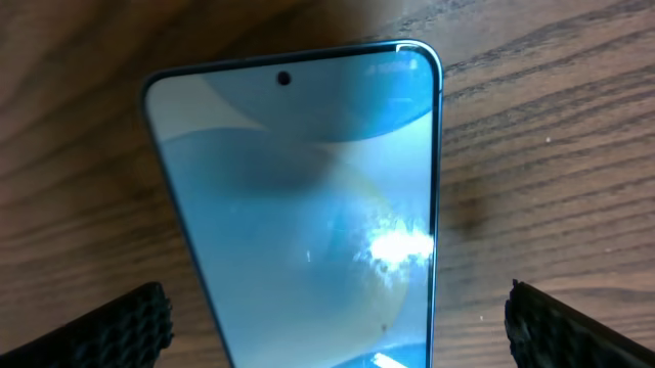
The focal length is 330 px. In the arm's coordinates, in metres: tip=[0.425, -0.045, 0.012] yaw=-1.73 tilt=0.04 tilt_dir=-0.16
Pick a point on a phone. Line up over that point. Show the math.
Phone: at (297, 134)
Where the gripper would land: (325, 277)
Offset right in the image ≈ -0.008 m
Offset up in the image ≈ 0.046 m
Image right, in the arm's axes = (cos(yaw), sin(yaw)) = (cos(-1.73), sin(-1.73)) = (-0.159, -0.987)
Image up, in the arm's axes = (-sin(yaw), cos(yaw)) = (0.987, -0.159)
Move = offset right * image right + offset up * image up = -0.008 * (-0.159, -0.987) + 0.046 * (0.987, -0.159) = (0.047, 0.001) m
Goal = tip + move = (0.425, -0.045) + (0.047, 0.001) = (0.472, -0.044) m
Length of the move = sqrt(0.047^2 + 0.001^2) = 0.047 m
Already lined up (within 0.02 m)? 0.047 >= 0.02, so no
